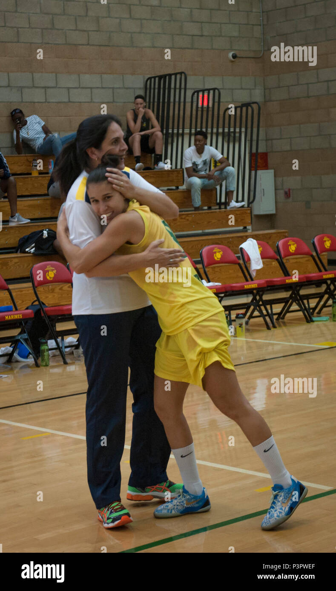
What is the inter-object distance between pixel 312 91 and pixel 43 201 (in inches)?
224

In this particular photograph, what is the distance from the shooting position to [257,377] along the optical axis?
566 centimetres

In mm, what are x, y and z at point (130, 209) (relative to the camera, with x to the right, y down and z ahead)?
(-137, -319, 2738)

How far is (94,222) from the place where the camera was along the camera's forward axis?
2.79m

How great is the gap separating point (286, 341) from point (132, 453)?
4.34 meters

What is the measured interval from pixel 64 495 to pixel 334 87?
10.9 m

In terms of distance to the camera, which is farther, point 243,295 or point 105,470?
point 243,295

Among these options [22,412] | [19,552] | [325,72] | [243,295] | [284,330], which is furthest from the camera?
[325,72]

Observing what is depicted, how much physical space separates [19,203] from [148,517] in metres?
7.45

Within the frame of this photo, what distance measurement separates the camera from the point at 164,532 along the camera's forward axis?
279cm

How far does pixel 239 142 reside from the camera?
11586 mm

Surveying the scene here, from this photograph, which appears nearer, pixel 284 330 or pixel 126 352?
pixel 126 352

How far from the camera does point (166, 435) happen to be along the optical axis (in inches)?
114

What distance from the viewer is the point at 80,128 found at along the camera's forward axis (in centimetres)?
280

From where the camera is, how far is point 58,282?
7172 millimetres

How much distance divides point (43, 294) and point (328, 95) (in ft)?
23.6

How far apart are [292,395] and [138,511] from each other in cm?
221

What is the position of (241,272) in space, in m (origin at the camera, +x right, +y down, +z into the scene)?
(0.97, -0.30, 9.77)

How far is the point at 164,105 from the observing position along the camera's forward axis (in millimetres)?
12391

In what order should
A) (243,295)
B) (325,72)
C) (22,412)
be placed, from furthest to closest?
(325,72) → (243,295) → (22,412)

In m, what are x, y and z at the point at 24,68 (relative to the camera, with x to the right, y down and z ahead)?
(-2.18, -3.45, 11.26)

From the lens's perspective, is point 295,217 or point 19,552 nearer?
point 19,552

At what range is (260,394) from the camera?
506 cm
